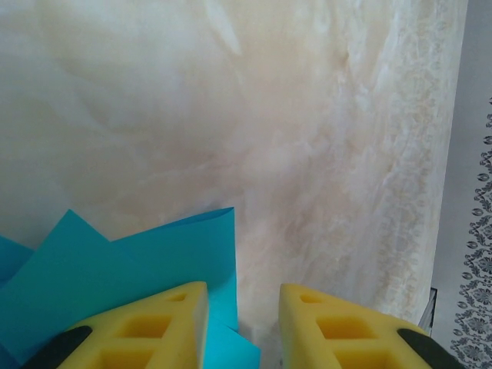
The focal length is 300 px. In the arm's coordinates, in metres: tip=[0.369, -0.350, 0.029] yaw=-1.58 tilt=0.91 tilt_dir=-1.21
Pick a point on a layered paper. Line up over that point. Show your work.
Layered paper: pixel (138, 268)
Spot straight below the gripper: (217, 285)
Offset right in the picture ≈ -0.029 m
Offset up in the picture ≈ 0.017 m
Picture right, in the arm's axes = (cos(yaw), sin(yaw)) = (cos(-1.58), sin(-1.58)) = (-0.009, -1.000)
Picture up, in the arm's axes = (-sin(yaw), cos(yaw)) = (1.000, -0.009)
Move = offset right × picture right + offset up × picture up = -0.029 × (-0.009, -1.000) + 0.017 × (1.000, -0.009) = (0.017, 0.029) m
New position = tip + move = (0.369, -0.350) + (0.017, 0.029) = (0.386, -0.321) m
Distance to move = √(0.017² + 0.029²) = 0.034 m
Lined up to begin with (within 0.02 m)? 0.034 ≥ 0.02, so no
